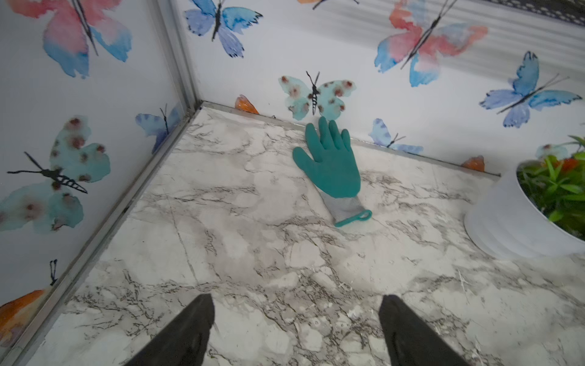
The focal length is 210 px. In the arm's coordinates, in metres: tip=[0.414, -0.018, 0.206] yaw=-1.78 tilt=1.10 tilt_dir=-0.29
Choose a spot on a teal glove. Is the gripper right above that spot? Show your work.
Teal glove: pixel (332, 168)
Spot straight below the gripper: (270, 328)
Offset right in the image ≈ 0.097 m
Offset up in the image ≈ 0.234 m
Image right, in the arm's axes = (cos(yaw), sin(yaw)) = (cos(-1.78), sin(-1.78)) = (-0.208, -0.978)
Image up, in the arm's axes = (-sin(yaw), cos(yaw)) = (0.978, -0.208)
Move = offset right × image right + offset up × image up = 0.097 × (-0.208, -0.978) + 0.234 × (0.978, -0.208) = (0.209, -0.144) m
New position = tip + move = (0.414, -0.018) + (0.209, -0.144) = (0.623, -0.162) m
Length of the move = √(0.209² + (-0.144)²) = 0.254 m
Lined up (within 0.02 m)? 0.254 ≥ 0.02, so no
